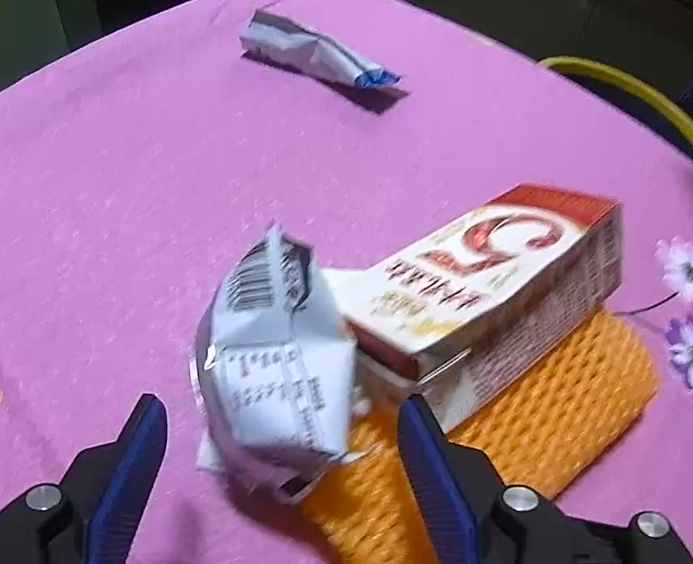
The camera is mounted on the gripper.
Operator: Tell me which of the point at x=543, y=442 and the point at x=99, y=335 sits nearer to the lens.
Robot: point at x=543, y=442
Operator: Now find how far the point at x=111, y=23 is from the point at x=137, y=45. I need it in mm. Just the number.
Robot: 1325
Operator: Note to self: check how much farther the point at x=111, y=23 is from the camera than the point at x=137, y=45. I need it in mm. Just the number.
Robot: 968
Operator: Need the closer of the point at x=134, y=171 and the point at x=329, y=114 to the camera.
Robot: point at x=134, y=171
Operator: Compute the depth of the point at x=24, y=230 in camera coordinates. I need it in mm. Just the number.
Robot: 208
